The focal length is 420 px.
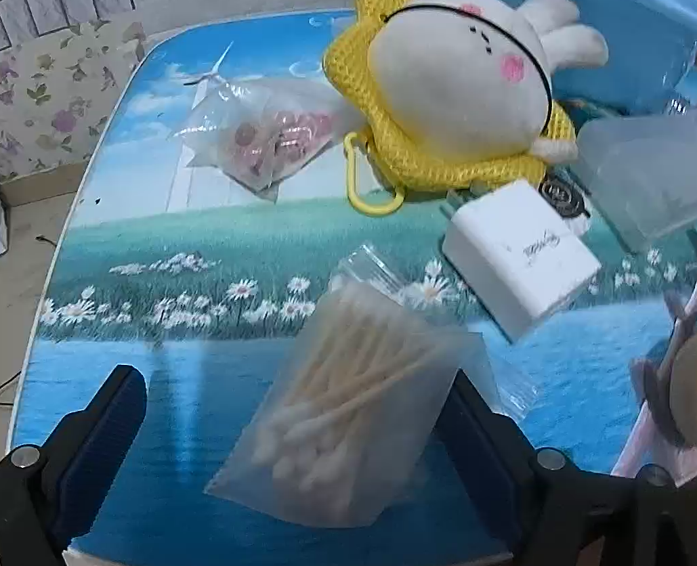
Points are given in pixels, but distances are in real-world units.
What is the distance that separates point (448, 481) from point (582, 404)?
0.180ft

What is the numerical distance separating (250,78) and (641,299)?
242 millimetres

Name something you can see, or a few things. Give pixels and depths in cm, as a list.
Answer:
- table (176, 240): 15.9 cm
- plush rabbit (460, 78): 13.3 cm

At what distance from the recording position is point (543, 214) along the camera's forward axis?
0.441 feet

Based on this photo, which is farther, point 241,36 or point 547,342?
point 241,36

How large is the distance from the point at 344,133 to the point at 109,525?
0.193m

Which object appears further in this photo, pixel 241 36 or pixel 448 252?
pixel 241 36

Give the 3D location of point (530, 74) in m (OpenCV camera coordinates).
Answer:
(0.075, -0.079, 0.137)

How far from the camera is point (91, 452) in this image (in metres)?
0.070

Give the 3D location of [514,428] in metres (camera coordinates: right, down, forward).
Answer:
(0.038, 0.032, 0.084)

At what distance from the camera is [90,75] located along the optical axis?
66.4 centimetres

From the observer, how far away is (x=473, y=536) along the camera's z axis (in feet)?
0.339

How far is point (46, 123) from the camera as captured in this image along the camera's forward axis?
72.3cm

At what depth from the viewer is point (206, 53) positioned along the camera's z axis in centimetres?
25.0

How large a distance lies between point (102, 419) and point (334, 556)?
0.074 metres

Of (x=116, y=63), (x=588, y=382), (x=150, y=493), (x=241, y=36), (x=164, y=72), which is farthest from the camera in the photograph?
(x=116, y=63)

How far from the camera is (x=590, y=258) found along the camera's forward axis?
0.411ft

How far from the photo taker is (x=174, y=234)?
0.161m
